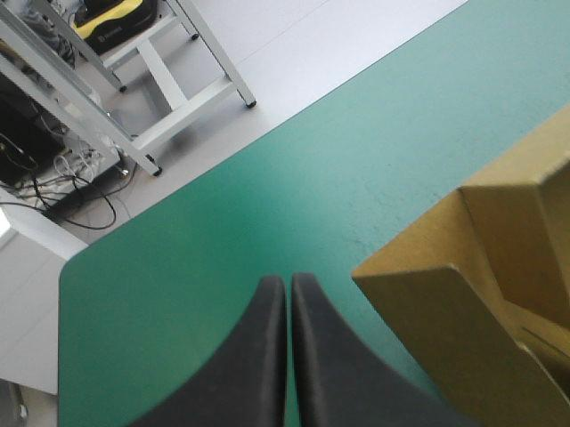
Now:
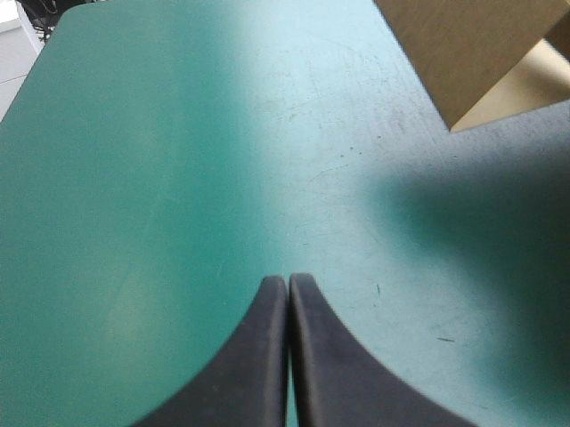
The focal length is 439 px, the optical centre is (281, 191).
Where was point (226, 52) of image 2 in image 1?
hidden
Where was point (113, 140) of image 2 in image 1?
out of view
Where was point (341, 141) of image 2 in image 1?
out of view
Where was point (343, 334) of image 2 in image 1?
on the gripper
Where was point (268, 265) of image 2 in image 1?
out of view
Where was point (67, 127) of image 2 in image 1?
out of view
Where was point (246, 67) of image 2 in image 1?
hidden
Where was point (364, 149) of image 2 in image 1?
out of view
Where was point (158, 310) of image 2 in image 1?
out of view
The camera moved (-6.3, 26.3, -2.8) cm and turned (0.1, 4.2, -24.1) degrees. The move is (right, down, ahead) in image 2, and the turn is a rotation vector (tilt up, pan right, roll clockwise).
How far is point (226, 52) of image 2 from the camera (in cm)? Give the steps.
In image 1: hidden, so can't triangulate
Depth ~ 48.8 cm
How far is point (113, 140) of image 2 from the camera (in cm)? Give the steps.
In image 1: out of view, so can't triangulate
Depth ~ 39.5 cm
